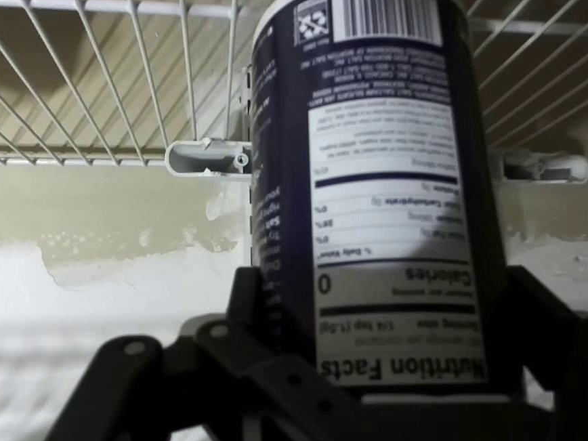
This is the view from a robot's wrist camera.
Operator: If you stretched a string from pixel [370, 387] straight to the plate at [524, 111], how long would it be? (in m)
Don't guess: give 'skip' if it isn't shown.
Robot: skip
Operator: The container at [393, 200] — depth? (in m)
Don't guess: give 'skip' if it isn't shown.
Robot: 0.134
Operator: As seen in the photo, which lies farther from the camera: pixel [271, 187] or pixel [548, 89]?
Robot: pixel [548, 89]
